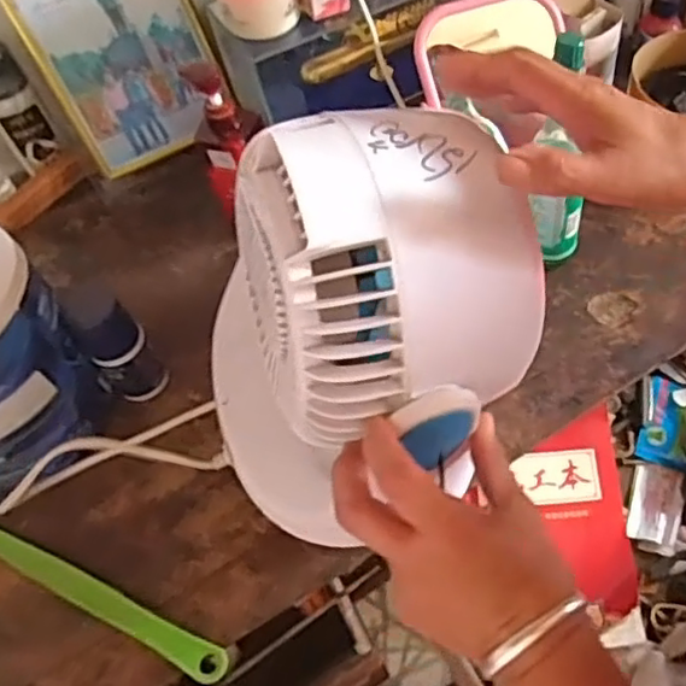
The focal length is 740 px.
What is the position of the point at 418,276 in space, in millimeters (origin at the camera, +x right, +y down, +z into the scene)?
(40, -34, 371)

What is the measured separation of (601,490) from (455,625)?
11.66 inches

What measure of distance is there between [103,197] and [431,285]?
500 millimetres

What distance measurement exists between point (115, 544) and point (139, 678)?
92 mm

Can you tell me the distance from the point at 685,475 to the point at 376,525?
1.356 feet

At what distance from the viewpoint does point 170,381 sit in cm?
67.2

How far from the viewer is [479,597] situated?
38.1cm

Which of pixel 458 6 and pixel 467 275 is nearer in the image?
pixel 467 275

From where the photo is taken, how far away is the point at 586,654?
1.213ft

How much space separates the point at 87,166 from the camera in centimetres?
77.2

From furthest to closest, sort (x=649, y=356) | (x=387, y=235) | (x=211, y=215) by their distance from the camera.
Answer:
(x=211, y=215), (x=649, y=356), (x=387, y=235)

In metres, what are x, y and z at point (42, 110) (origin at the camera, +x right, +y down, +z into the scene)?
(-0.272, -0.224, 0.741)

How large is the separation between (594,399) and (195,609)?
0.330 m

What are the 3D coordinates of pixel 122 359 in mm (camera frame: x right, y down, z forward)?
(-158, 7, 615)

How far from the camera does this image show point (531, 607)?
37.9cm

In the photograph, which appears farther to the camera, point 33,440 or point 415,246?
point 33,440

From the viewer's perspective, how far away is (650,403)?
2.283 ft

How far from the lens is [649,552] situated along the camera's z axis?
2.133ft

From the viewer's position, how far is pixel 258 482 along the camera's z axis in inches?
21.12

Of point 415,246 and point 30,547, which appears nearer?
point 415,246

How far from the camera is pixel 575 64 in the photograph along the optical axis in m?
0.468

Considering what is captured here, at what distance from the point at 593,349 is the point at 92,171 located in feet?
1.683

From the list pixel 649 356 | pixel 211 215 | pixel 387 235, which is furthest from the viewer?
pixel 211 215
